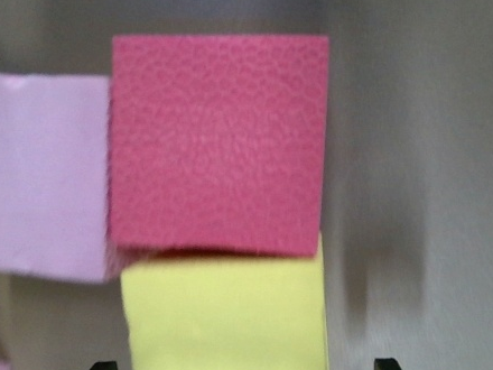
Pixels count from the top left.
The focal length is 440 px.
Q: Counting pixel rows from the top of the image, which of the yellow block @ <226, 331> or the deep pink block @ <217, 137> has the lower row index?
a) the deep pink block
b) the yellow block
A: a
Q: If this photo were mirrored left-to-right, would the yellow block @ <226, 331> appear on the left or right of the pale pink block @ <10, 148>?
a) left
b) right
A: a
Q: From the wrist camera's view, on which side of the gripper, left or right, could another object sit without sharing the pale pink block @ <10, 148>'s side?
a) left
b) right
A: b
